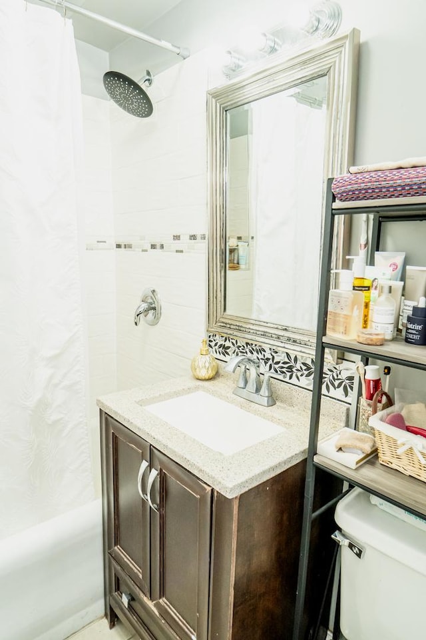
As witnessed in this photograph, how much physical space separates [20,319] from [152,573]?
0.94 m

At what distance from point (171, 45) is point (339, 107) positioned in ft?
2.83

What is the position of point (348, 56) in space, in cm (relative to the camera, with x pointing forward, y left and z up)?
(113, -38, 73)

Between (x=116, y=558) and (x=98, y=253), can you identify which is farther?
(x=98, y=253)

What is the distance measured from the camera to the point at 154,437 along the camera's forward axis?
118 cm

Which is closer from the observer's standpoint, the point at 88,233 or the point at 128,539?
the point at 128,539

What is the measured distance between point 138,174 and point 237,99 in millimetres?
720

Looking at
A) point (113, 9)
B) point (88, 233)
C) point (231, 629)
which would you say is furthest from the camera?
point (88, 233)

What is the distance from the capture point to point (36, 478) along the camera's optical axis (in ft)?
4.99

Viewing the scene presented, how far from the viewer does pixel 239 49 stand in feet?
4.61

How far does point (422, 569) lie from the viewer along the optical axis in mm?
948

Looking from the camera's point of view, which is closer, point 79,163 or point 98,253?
point 79,163

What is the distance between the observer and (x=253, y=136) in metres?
1.47

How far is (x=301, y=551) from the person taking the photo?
43.3 inches

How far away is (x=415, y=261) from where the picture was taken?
1.10m

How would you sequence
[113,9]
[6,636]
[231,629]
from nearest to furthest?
[231,629] < [6,636] < [113,9]

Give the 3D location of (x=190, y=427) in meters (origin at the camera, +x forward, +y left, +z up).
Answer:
(1.39, 0.08, -0.37)

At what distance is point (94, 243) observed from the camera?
2.22 metres

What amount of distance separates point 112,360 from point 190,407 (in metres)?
1.01

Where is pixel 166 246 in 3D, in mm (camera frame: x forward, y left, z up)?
(1898, 219, 344)

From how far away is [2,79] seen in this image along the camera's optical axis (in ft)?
4.26

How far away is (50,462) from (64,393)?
0.27 metres

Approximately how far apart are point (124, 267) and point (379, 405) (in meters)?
1.54
